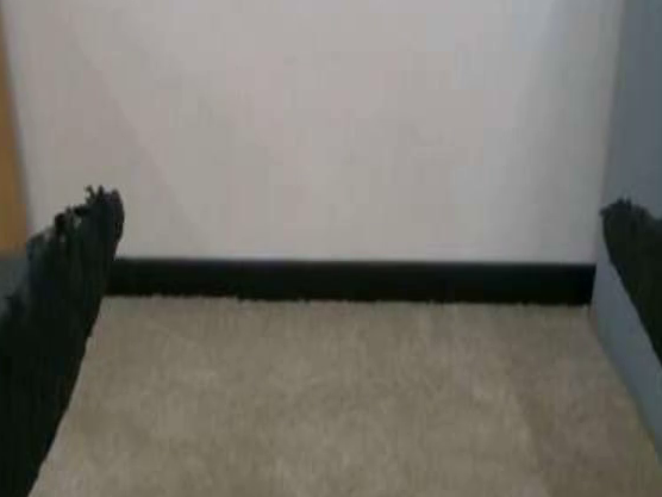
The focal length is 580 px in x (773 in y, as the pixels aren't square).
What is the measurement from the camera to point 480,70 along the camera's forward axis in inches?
30.50

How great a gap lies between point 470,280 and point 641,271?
76.0 centimetres

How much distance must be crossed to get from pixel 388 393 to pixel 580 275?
337mm

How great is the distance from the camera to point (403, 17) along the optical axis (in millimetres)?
758

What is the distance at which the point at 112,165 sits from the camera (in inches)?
32.51

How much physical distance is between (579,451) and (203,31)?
1.969ft

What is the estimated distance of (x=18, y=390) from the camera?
0.273ft

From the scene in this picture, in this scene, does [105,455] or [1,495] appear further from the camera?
[105,455]

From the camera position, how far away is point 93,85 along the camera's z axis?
0.793 meters

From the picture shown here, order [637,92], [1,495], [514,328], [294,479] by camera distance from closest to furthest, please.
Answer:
[1,495]
[294,479]
[637,92]
[514,328]

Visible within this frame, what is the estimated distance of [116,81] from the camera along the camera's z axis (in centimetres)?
79.1

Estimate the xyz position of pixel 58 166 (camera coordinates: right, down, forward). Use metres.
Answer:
(-0.396, -0.090, 0.827)

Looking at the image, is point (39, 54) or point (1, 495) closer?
point (1, 495)

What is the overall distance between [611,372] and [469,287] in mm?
203

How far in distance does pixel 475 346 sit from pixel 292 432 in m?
0.277

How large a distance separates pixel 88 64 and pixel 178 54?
0.419 feet

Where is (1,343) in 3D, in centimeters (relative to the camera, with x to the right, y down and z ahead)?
(-4.6, 1.0, 8.0)

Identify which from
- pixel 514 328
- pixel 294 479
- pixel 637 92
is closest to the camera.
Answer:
pixel 294 479

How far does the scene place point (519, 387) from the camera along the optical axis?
727 mm

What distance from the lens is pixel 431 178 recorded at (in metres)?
0.819

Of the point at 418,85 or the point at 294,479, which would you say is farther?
the point at 418,85

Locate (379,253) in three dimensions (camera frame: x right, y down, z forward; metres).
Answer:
(0.070, 0.004, 0.855)

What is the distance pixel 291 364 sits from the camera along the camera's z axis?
75.6cm
